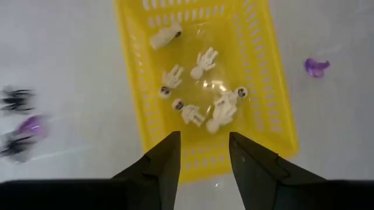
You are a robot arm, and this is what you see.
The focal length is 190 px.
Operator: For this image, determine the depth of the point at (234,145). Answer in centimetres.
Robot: 9.5 cm
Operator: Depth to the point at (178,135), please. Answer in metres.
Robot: 0.098 m
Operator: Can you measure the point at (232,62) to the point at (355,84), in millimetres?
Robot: 138 mm
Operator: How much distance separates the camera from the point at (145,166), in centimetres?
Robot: 6.5 cm
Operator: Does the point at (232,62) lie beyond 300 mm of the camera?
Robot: no
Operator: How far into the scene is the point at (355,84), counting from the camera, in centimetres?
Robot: 20.3 cm
